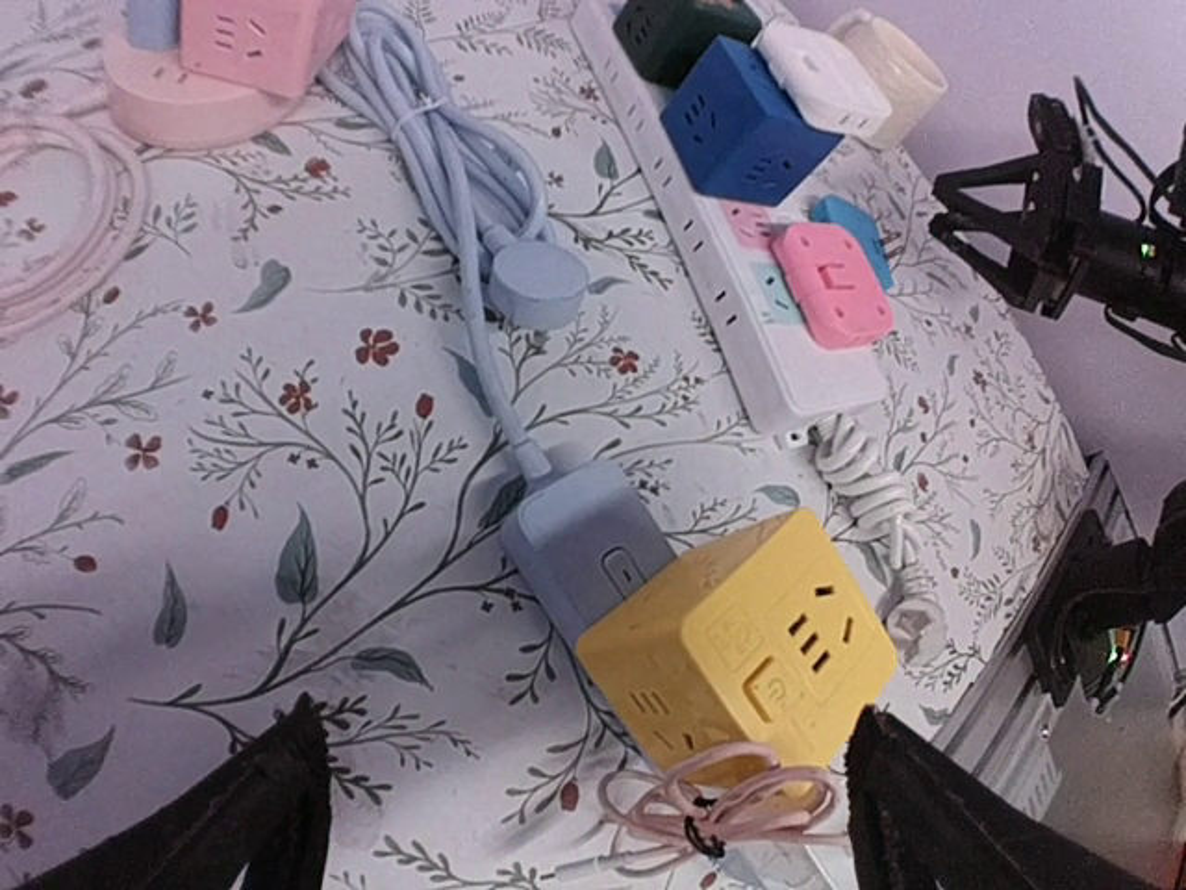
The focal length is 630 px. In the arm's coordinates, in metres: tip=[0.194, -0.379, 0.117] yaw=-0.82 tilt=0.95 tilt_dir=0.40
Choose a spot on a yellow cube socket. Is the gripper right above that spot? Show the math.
Yellow cube socket: pixel (751, 648)
Where the gripper would land: (440, 727)
Gap right in the image ≈ 0.055 m
Gap up in the image ≈ 0.021 m
Image right, in the arm's axes = (cos(yaw), sin(yaw)) = (cos(-0.82), sin(-0.82)) = (0.682, -0.731)
Image up, in the arm's axes = (-sin(yaw), cos(yaw)) = (0.731, 0.682)
Move = gap right × image right + gap up × image up = 0.055 × (0.682, -0.731) + 0.021 × (0.731, 0.682) = (0.053, -0.026) m
Goal = tip + move = (0.194, -0.379) + (0.053, -0.026) = (0.247, -0.405) m
Distance to move = √(0.053² + (-0.026)²) = 0.059 m
Lined up (within 0.02 m)? 0.059 ≥ 0.02, so no
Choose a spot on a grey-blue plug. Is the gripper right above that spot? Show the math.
Grey-blue plug: pixel (582, 547)
Where the gripper would land: (440, 727)
Gap right in the image ≈ 0.038 m
Gap up in the image ≈ 0.059 m
Image right, in the arm's axes = (cos(yaw), sin(yaw)) = (cos(-0.82), sin(-0.82)) = (0.682, -0.731)
Image up, in the arm's axes = (-sin(yaw), cos(yaw)) = (0.731, 0.682)
Move = gap right × image right + gap up × image up = 0.038 × (0.682, -0.731) + 0.059 × (0.731, 0.682) = (0.069, 0.012) m
Goal = tip + move = (0.194, -0.379) + (0.069, 0.012) = (0.263, -0.367) m
Distance to move = √(0.069² + 0.012²) = 0.070 m
Lined up (within 0.02 m)? 0.070 ≥ 0.02, so no
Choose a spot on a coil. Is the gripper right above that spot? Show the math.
Coil: pixel (443, 165)
Where the gripper would land: (440, 727)
Gap right in the image ≈ -0.024 m
Gap up in the image ≈ 0.217 m
Image right, in the arm's axes = (cos(yaw), sin(yaw)) = (cos(-0.82), sin(-0.82)) = (0.682, -0.731)
Image up, in the arm's axes = (-sin(yaw), cos(yaw)) = (0.731, 0.682)
Move = gap right × image right + gap up × image up = -0.024 × (0.682, -0.731) + 0.217 × (0.731, 0.682) = (0.142, 0.166) m
Goal = tip + move = (0.194, -0.379) + (0.142, 0.166) = (0.336, -0.213) m
Distance to move = √(0.142² + 0.166²) = 0.218 m
Lined up (within 0.02 m)? 0.218 ≥ 0.02, so no
